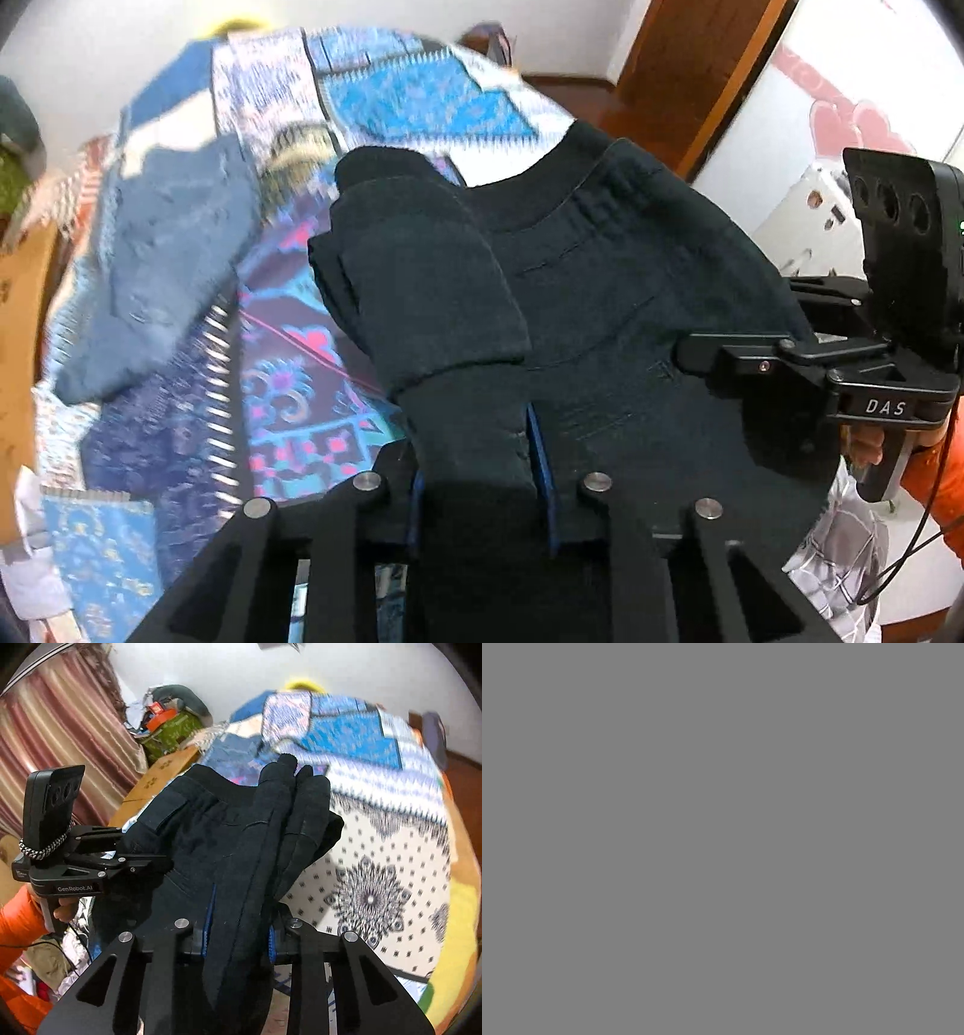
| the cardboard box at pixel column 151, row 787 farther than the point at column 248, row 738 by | 0.231 m |
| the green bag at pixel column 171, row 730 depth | 1.295 m |
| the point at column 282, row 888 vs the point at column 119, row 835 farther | the point at column 119, row 835 |
